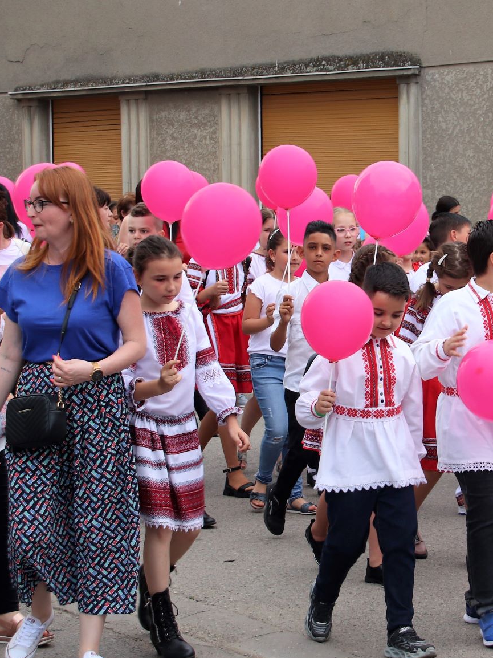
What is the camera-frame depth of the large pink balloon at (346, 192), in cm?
1047.7
